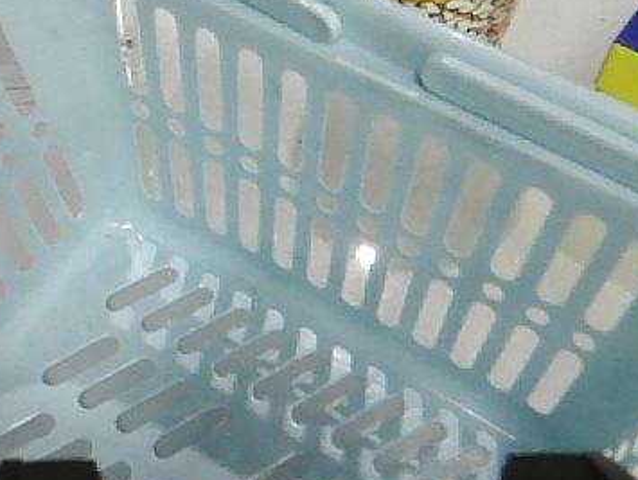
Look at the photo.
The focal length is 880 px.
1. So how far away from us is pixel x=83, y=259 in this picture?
approx. 43.9 centimeters
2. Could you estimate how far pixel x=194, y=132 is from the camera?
approx. 37.5 centimeters
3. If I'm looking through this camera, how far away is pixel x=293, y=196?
approx. 37.2 centimeters
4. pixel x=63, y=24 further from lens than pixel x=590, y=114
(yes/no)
yes
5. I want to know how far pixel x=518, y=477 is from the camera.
approx. 10.7 centimeters
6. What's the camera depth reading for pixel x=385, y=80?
approx. 29.6 centimeters
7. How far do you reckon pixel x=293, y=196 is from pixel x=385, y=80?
approx. 8.9 centimeters
